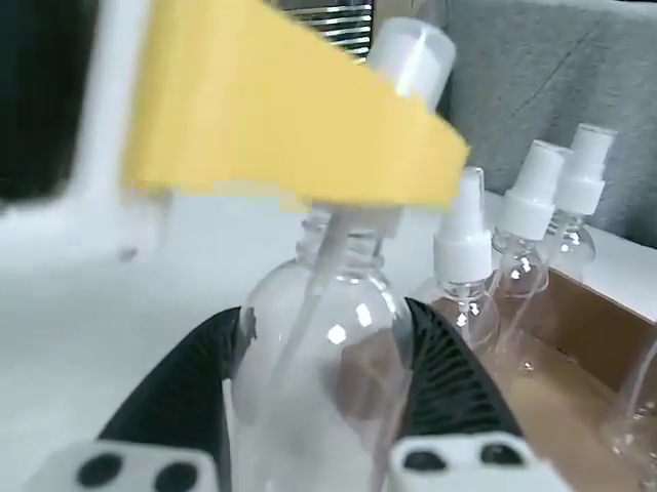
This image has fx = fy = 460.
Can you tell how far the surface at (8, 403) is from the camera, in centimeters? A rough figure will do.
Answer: approx. 25 cm
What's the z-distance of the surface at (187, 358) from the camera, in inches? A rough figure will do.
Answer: approx. 4 in
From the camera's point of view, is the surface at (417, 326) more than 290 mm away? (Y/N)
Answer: N
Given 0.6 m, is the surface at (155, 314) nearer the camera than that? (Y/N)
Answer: Y
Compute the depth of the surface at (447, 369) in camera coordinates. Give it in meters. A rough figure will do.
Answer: approx. 0.10 m
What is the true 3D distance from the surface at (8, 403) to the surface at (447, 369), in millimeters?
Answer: approx. 258 mm
